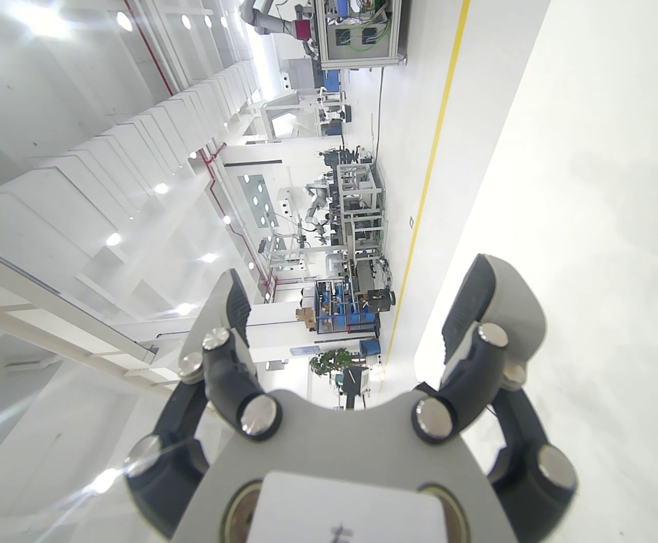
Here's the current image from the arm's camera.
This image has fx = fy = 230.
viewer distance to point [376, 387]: 6.0m.
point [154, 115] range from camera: 3.6m.
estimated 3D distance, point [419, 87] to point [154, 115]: 4.0m.
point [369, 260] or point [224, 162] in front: Point [369, 260].
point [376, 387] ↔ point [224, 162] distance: 7.3m.
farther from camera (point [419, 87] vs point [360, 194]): Point [360, 194].
